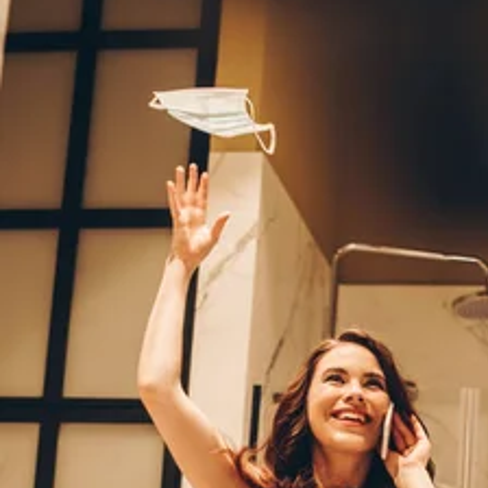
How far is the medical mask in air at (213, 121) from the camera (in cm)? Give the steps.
Opposite edges: (151, 95), (276, 136)
Real span ≈ 19.2 cm
Apparent span = √((276 − 151)² + (136 − 95)²) = 132 px
Focal length ≈ 1490 px
Distance from the camera = focal length × real span / apparent span = 1490 × 19.2 / 132 = 216.7 cm
